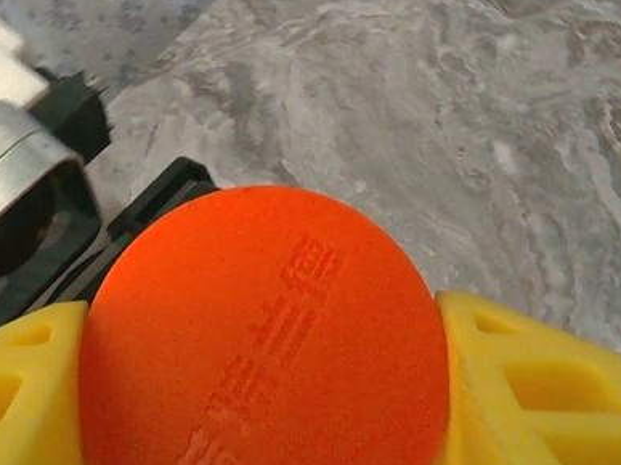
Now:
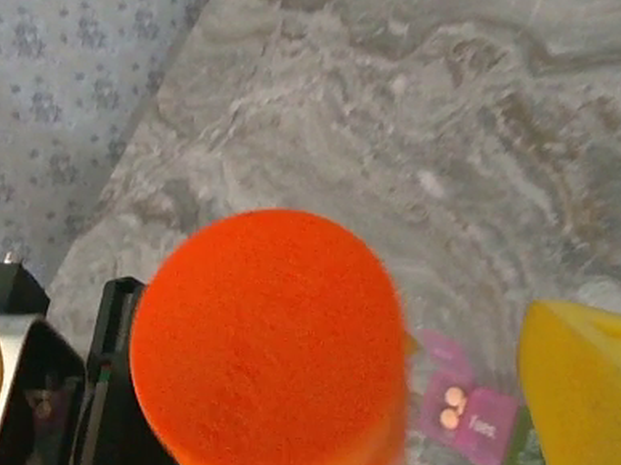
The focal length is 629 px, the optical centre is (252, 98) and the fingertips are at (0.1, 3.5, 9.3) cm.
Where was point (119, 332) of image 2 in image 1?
[159, 211]
